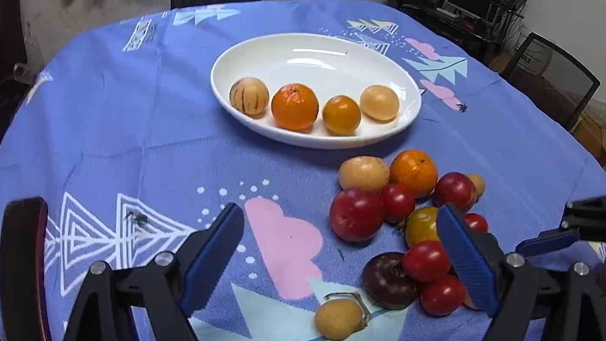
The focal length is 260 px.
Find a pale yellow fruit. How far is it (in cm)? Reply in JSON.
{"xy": [379, 103], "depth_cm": 28.5}
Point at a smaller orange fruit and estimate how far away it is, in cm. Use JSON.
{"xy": [341, 115], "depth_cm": 24.6}
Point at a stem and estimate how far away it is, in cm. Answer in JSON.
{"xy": [365, 315], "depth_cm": 13.6}
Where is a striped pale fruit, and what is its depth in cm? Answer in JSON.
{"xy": [249, 97], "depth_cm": 24.3}
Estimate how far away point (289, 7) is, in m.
0.593
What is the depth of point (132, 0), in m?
0.881
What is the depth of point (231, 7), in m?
0.550
